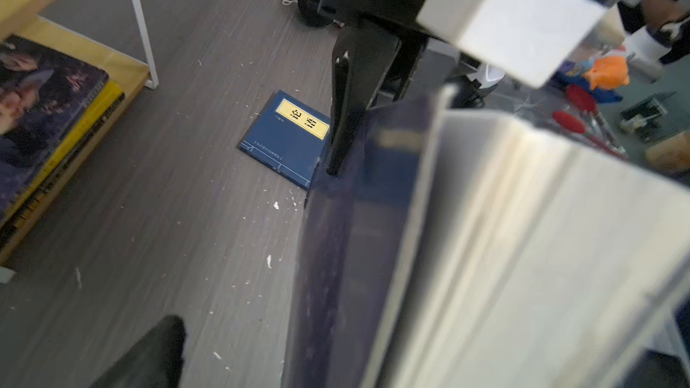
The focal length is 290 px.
### would 170 mm of forward travel leave the gripper short of the navy book at (285, 138)
yes

### For alignment with the navy book at (285, 138), what lateral step should the arm take in millimetres?
29 mm left

